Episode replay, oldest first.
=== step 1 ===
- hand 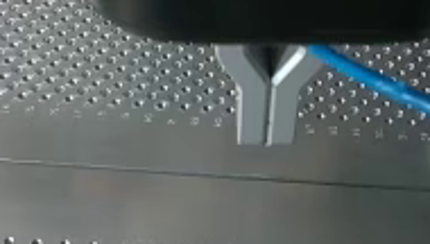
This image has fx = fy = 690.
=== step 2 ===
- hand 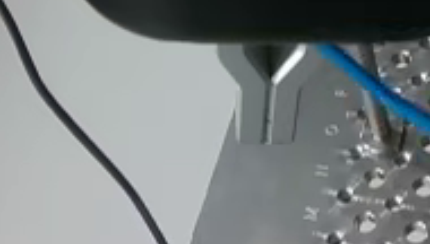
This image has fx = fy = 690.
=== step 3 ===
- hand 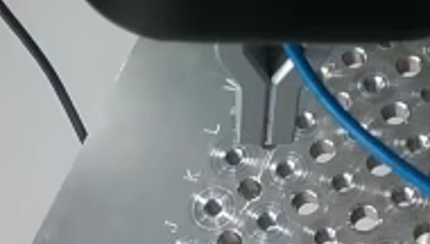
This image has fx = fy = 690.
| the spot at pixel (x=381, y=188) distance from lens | 227 mm |
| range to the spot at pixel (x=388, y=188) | 226 mm |
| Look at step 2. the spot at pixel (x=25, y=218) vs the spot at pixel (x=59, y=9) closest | the spot at pixel (x=25, y=218) |
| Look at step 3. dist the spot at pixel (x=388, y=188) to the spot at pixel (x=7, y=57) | 1164 mm |
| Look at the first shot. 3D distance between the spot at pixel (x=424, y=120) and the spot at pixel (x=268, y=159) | 150 mm |
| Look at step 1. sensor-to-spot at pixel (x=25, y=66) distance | 611 mm |
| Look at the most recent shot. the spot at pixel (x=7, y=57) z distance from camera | 1292 mm |
